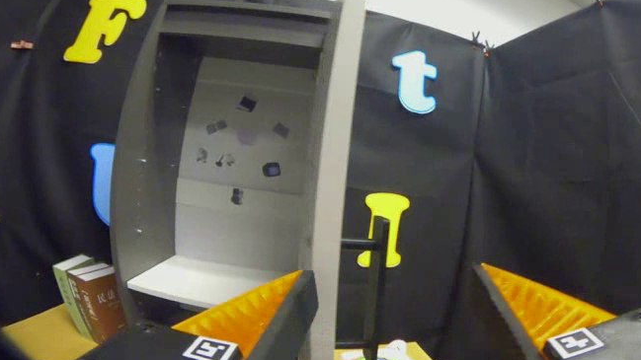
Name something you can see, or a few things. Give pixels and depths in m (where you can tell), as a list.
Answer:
- black bar handle [374, 288]
- tall grey cabinet [189, 160]: 0.826 m

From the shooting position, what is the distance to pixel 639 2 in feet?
1.340

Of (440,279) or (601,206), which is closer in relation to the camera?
(601,206)

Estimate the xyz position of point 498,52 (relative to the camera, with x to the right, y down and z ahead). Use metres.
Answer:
(0.733, -0.606, 1.107)

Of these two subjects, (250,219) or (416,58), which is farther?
(416,58)

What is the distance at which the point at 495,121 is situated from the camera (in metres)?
1.103

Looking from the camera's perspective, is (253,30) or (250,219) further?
(250,219)

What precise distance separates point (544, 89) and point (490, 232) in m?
0.630

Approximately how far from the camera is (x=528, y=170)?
90.5 cm

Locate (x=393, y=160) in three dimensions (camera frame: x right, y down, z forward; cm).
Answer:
(26.9, -8.2, 117.7)

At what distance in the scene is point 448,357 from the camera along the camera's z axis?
1.142 metres

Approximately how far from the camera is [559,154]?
30.47 inches

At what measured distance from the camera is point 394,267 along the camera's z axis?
119.6 centimetres

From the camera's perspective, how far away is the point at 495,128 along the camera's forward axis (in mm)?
1099

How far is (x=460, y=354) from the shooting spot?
107.9cm

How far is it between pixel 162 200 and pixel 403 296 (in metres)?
0.969

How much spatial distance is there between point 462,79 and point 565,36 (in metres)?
0.504

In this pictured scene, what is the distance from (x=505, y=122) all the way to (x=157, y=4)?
54.44 inches
